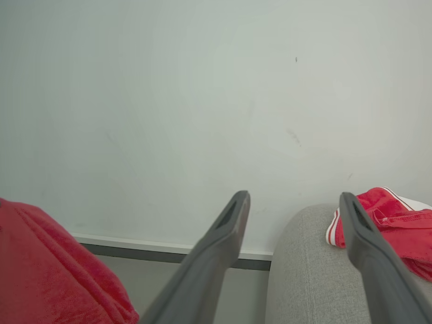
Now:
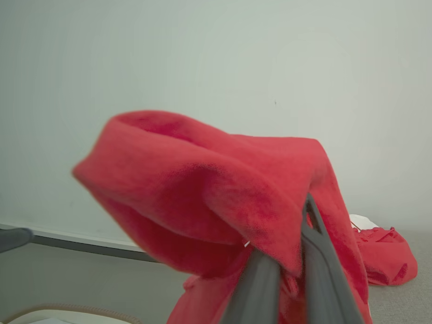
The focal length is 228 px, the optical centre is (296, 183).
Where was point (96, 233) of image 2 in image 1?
[74, 227]
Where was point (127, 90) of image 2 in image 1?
[105, 41]
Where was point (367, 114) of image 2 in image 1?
[406, 74]
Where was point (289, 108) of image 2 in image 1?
[313, 66]
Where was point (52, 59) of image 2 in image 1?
out of view
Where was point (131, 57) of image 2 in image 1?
out of view
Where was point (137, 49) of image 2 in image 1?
out of view
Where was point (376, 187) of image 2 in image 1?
[410, 165]
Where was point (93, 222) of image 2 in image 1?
[69, 214]
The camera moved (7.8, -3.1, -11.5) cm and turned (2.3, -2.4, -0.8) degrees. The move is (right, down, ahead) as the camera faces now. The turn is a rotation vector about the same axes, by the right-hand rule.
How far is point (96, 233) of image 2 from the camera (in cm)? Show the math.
Same point in image 1: (74, 227)
Lens distortion: too large to triangulate
Depth ≈ 76.0 cm
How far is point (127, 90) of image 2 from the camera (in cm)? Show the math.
Same point in image 1: (105, 41)
Lens distortion: too large to triangulate
Depth ≈ 58.6 cm
